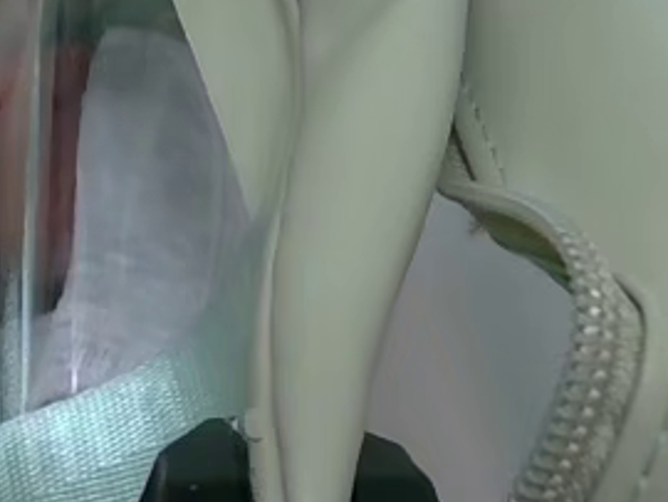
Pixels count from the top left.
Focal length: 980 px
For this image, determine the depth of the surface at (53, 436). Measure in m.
0.108 m
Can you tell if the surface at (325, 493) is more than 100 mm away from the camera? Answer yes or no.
no
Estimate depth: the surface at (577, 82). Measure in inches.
4.4 in
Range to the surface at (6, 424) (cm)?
11.0 cm
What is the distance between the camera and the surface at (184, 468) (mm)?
74 mm
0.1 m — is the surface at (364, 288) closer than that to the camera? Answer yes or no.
yes
